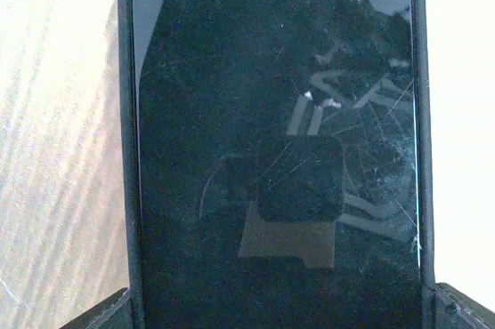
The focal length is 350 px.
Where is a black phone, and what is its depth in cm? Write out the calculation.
Pixel: (273, 85)
Edge pixels: (125, 183), (429, 174)
Span in pixels = sqrt((429 - 125)**2 + (183 - 174)**2) = 304 px
True span ~ 8.2 cm
Depth = focal length * true span / span in pixels = 350 * 8.2 / 304 = 9.4 cm
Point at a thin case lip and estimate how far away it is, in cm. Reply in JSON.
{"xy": [129, 117], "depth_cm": 9.5}
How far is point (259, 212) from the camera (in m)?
0.09
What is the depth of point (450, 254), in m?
0.10
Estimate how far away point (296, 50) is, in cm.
9.3
